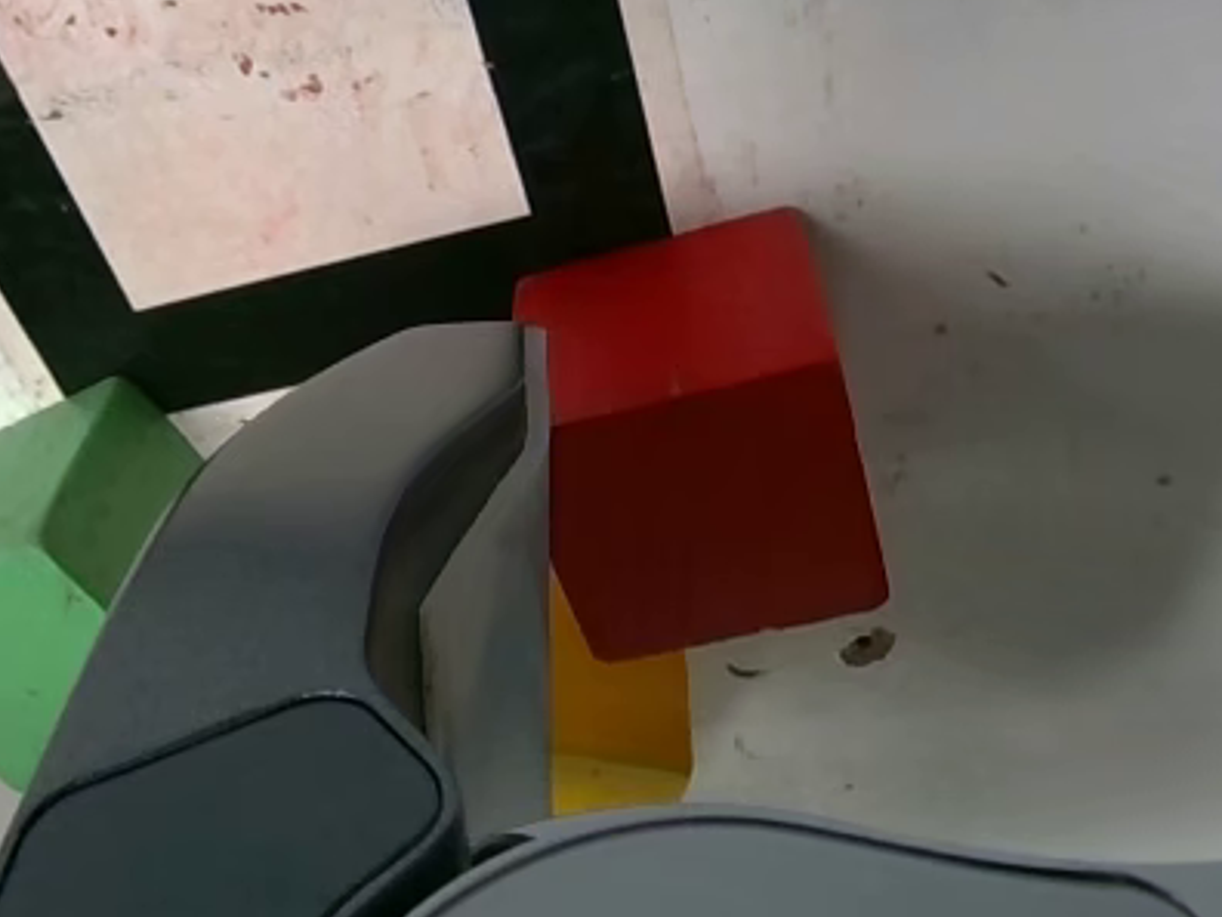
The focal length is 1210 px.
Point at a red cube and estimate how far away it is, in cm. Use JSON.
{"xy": [668, 495], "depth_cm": 14.2}
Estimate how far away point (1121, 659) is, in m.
0.211
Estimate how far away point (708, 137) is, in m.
0.156
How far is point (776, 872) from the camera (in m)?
0.060
